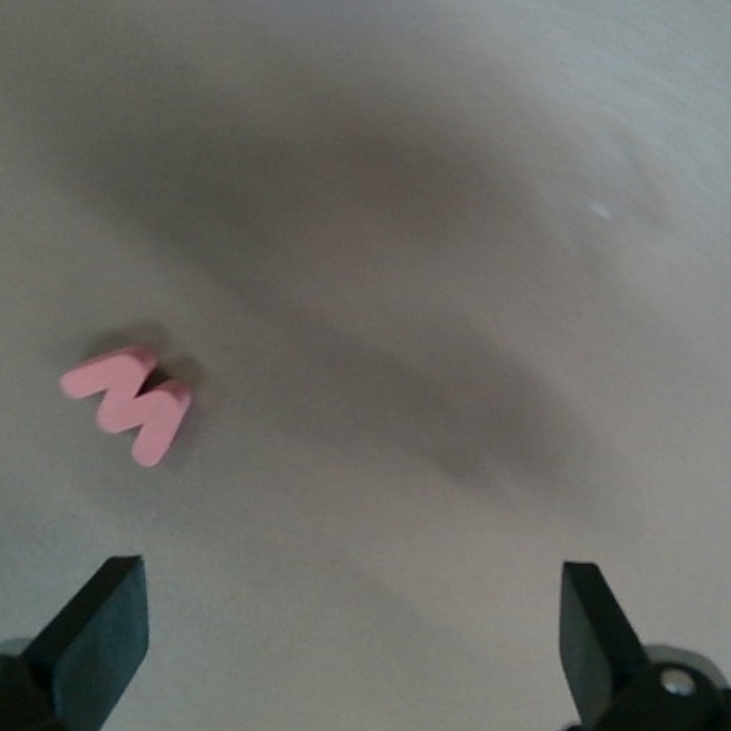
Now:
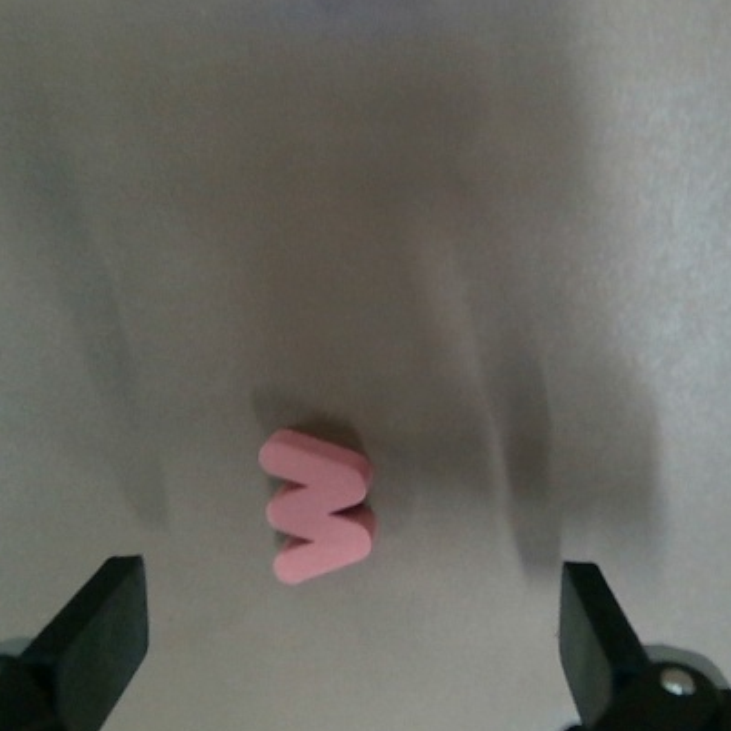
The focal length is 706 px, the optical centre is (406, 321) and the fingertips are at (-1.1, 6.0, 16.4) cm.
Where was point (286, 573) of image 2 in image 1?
[148, 459]
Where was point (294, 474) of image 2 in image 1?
[94, 386]
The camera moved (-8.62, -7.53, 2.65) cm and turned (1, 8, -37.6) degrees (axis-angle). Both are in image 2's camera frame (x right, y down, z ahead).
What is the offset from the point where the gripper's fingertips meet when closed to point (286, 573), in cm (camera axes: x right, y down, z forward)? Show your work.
Same point in image 1: (148, 459)
Lens distortion: small
With the camera's turn undone = (148, 459) rotated by (-1, -8, 37.6) degrees = (-2, 249)
Parallax in y = 249 − 573 = -324 px
Pixels from centre = 249 − 321 = -72 px
Depth = (focal length × move down − pixels from centre × move ahead) ÷ parallax = (706 × (-7.53) − (-72) × 2.65) ÷ (-324) = (-5316.18 − (-190.8)) ÷ (-324) = -5125.38 ÷ (-324) = 15.8 cm
Right of the camera = (x − centre x) × depth ÷ focal length = (286 − 406) × 15.8 ÷ 706 = -2.7 cm
Down from the camera = (y − centre y) × depth ÷ focal length = (573 − 321) × 15.8 ÷ 706 = 5.6 cm
From the fingertips = (right, down, depth) − fingertips = (-2.7, 5.6, 15.8) − (-1.1, 6.0, 16.4) = (-1.6, -0.4, -0.6) cm
If I closed now, would that point be between the fingertips? yes
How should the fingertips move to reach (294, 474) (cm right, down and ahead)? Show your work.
Same point in image 1: (94, 386)
Lens distortion: small
With the camera's turn undone = (94, 386) rotated by (-1, -8, 37.6) degrees = (-2, 151)
Parallax in y = 151 − 474 = -323 px
Pixels from centre = 151 − 321 = -170 px
Depth = (focal length × move down − pixels from centre × move ahead) ÷ parallax = (706 × (-7.53) − (-170) × 2.65) ÷ (-323) = (-5316.18 − (-450.5)) ÷ (-323) = -4865.68 ÷ (-323) = 15.1 cm
Right of the camera = (x − centre x) × depth ÷ focal length = (294 − 406) × 15.1 ÷ 706 = -2.4 cm
Down from the camera = (y − centre y) × depth ÷ focal length = (474 − 321) × 15.1 ÷ 706 = 3.3 cm
From the fingertips = (right, down, depth) − fingertips = (-2.4, 3.3, 15.1) − (-1.1, 6.0, 16.4) = (-1.3, -2.7, -1.3) cm
If I closed now, would that point be between the fingertips? no
